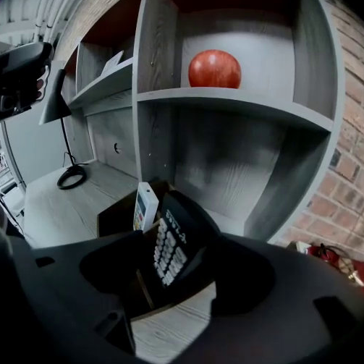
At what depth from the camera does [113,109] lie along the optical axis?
12.43 inches

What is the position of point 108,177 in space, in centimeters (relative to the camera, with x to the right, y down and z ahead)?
(-33.2, -2.2, 42.8)

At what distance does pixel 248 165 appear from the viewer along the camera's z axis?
0.756ft

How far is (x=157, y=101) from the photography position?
14.0 centimetres

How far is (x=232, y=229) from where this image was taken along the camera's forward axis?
0.283 meters

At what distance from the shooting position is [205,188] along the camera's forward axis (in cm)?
31.3

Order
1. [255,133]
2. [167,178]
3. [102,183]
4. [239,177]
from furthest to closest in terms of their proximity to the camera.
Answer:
[102,183], [167,178], [239,177], [255,133]

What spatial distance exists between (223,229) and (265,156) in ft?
0.689

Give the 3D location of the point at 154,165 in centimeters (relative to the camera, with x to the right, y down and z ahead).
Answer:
(-6.0, -3.7, 23.1)

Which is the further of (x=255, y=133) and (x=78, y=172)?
(x=78, y=172)

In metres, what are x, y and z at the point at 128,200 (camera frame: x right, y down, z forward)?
(-0.108, 0.038, 0.207)

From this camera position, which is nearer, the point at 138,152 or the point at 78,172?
the point at 138,152

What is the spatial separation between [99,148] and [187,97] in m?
0.622

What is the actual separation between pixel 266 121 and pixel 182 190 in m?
0.289

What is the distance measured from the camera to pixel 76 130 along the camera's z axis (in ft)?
1.375

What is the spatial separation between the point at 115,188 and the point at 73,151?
1.423 feet

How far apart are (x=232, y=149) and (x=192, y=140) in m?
0.101

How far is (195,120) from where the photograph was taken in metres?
0.237

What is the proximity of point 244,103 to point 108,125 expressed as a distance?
524mm

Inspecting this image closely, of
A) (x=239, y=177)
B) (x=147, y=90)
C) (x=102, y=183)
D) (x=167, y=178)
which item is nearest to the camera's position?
(x=147, y=90)

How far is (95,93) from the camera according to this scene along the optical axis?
0.729 ft

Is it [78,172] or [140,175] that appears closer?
[140,175]

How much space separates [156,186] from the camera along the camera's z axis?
0.225m
